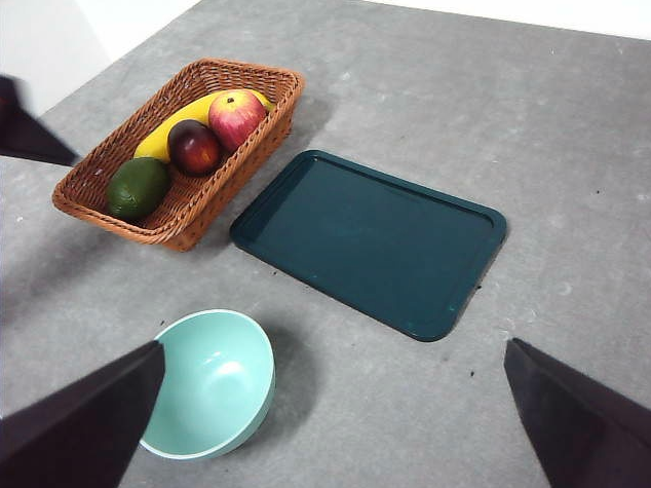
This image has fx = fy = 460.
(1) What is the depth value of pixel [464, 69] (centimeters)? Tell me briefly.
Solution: The z-distance from the camera to pixel [464, 69] is 63.8 centimeters.
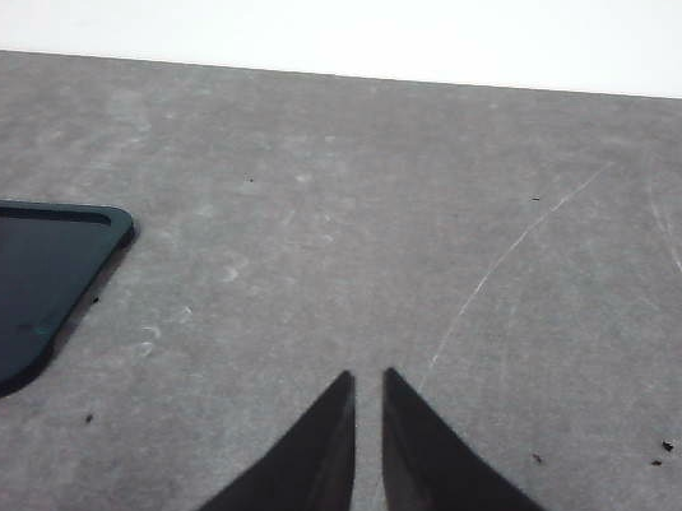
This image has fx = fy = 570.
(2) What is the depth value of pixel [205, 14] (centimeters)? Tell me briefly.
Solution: The z-distance from the camera to pixel [205, 14] is 67.6 centimeters.
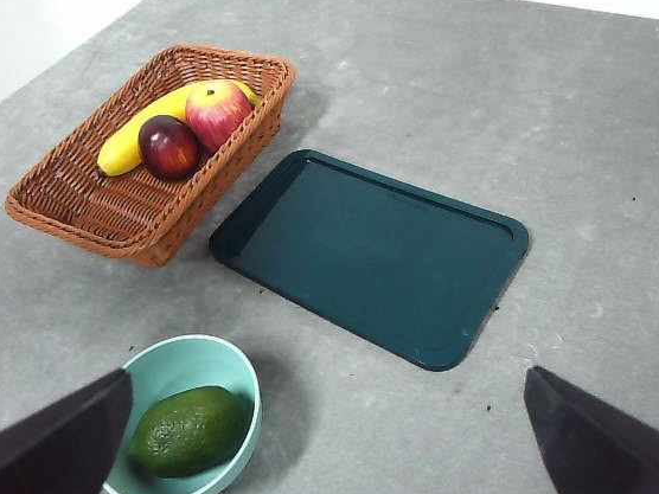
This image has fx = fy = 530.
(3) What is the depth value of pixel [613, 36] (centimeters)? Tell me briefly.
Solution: The z-distance from the camera to pixel [613, 36] is 63.0 centimeters.
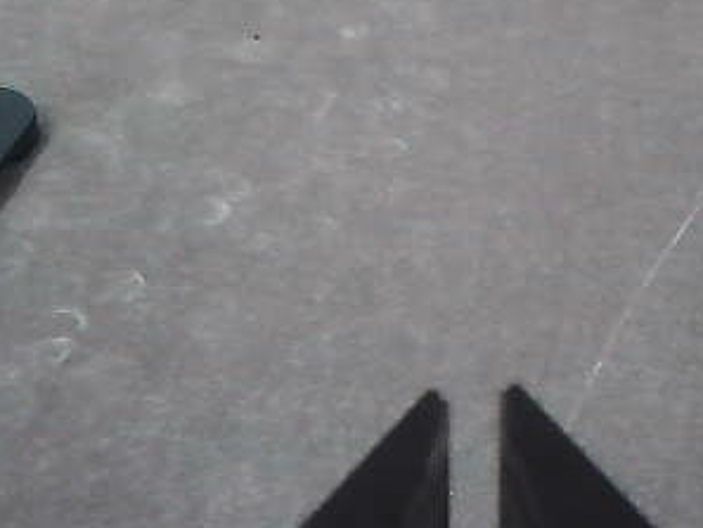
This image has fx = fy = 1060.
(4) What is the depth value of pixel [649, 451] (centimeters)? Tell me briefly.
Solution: The z-distance from the camera to pixel [649, 451] is 27.4 centimeters.
